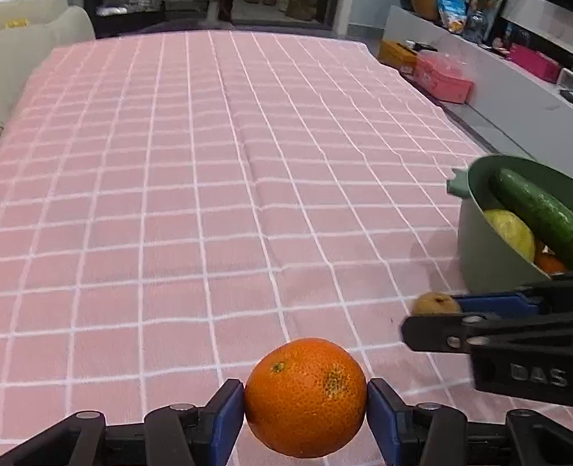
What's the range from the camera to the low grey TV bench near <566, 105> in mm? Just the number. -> 1432
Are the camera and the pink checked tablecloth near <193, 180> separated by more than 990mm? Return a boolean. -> False
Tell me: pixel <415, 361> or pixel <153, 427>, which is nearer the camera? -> pixel <153, 427>
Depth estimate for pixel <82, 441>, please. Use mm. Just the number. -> 77
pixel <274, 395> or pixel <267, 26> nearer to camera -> pixel <274, 395>
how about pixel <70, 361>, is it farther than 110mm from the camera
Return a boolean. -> True
